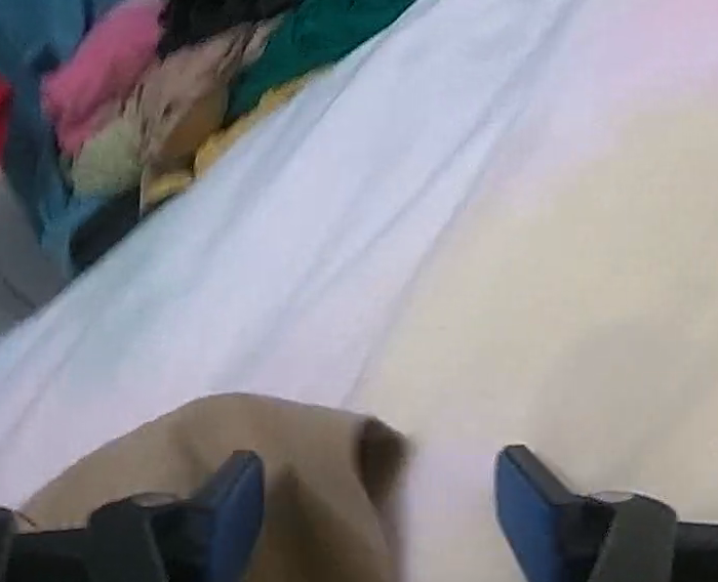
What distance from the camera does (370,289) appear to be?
0.21 m

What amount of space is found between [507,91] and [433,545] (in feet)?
0.50

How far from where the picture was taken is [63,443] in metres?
0.25

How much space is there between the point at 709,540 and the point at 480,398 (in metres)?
0.08

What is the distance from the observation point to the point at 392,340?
192 millimetres

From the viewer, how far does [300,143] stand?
299mm

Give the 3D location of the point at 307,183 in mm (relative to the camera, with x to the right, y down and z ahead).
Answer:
(-19, -39, 275)

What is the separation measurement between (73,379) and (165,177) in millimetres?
654

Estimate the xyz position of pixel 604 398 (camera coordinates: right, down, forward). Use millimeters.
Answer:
(48, 21, 145)

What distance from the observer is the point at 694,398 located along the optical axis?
0.434 feet

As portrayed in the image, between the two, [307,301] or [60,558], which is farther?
[307,301]

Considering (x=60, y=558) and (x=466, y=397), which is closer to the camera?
(x=60, y=558)

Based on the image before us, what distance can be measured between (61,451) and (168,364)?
2.05 inches

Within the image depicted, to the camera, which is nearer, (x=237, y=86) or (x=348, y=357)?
(x=348, y=357)

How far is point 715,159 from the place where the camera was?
16.8 centimetres

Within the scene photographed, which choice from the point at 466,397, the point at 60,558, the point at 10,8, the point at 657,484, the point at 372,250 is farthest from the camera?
the point at 10,8

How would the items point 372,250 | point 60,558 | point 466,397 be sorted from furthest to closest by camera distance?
point 372,250 > point 466,397 > point 60,558

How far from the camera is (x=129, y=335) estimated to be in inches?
10.90

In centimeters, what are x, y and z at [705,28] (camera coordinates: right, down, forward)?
(10.3, -7.8, 20.1)

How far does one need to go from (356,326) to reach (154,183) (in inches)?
31.17

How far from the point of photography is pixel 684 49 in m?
0.20

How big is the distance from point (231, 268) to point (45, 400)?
3.77 inches

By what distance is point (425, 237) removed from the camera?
0.21 m
